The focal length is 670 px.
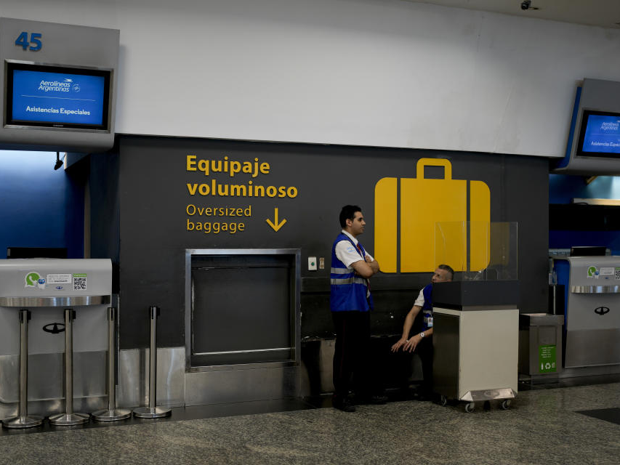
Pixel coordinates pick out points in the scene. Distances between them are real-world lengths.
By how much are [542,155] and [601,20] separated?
1455mm

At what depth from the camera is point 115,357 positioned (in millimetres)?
5420

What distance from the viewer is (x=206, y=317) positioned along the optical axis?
599cm

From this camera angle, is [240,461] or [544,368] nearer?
[240,461]

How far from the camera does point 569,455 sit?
4243 millimetres

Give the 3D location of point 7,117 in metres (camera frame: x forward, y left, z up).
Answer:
(5.17, 2.33, 0.89)

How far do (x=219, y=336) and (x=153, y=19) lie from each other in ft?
9.11

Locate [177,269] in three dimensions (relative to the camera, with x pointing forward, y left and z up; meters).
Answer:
(5.80, 1.15, -0.32)

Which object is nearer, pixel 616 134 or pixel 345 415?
pixel 345 415

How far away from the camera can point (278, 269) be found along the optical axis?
6235 mm

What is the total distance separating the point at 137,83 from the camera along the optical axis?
550 centimetres

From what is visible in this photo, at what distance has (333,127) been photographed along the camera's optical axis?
6162 millimetres

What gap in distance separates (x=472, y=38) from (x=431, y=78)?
1.92 feet

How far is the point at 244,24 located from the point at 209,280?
2.26 metres

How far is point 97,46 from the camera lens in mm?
5281

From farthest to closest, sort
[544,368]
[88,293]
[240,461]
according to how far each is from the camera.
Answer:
[544,368], [88,293], [240,461]

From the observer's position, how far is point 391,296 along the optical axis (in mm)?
6564

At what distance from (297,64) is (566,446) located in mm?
3762

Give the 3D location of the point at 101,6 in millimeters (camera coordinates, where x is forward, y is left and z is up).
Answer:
(5328, 1657, 1793)

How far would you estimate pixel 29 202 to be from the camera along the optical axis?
319 inches

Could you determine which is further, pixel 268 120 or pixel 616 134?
pixel 616 134

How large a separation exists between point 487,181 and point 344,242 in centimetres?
209

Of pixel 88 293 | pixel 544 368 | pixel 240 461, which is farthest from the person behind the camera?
pixel 544 368
